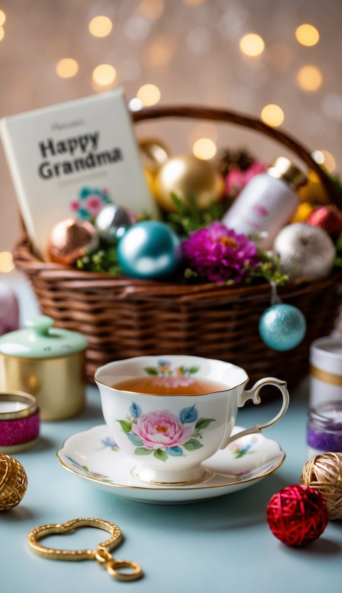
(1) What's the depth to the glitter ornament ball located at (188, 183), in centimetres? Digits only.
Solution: 92.0
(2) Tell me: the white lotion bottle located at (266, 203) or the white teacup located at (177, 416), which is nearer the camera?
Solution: white teacup
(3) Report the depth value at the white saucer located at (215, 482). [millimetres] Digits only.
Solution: 614
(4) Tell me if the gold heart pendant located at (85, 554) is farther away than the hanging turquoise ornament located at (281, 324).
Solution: No
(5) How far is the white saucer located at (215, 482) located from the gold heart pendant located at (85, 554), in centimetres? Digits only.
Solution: 10.5
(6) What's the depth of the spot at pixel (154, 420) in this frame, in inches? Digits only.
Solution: 23.3
